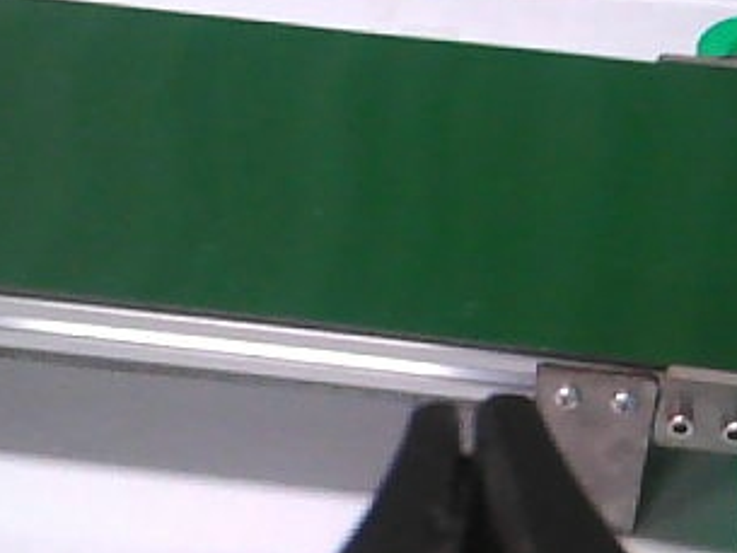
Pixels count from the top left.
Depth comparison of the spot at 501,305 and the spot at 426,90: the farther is the spot at 426,90.
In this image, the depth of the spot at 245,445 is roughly 15.6 inches.
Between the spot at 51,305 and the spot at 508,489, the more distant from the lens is the spot at 51,305.
